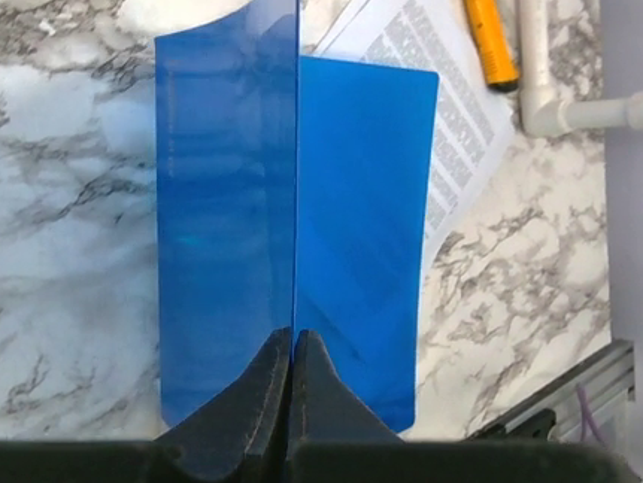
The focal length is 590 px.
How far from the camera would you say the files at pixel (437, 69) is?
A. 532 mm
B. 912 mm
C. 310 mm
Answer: A
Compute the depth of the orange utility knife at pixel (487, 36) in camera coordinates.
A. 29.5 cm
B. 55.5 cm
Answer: B
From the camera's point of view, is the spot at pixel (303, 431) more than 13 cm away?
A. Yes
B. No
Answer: B
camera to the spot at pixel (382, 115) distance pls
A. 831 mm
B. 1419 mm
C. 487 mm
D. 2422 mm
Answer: C
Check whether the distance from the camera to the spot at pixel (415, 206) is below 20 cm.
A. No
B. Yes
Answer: A
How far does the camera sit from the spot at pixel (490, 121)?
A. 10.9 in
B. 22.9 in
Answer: B
